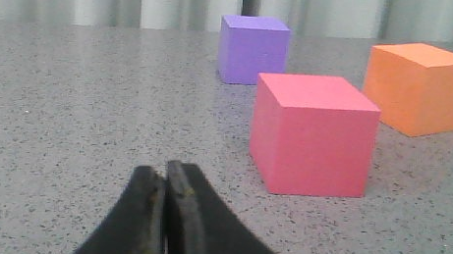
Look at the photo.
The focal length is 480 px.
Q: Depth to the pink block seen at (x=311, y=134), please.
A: 29.1cm
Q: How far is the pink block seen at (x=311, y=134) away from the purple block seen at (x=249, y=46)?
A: 20.4cm
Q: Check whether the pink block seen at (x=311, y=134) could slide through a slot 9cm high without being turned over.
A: yes
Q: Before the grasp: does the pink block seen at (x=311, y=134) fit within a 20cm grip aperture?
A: yes
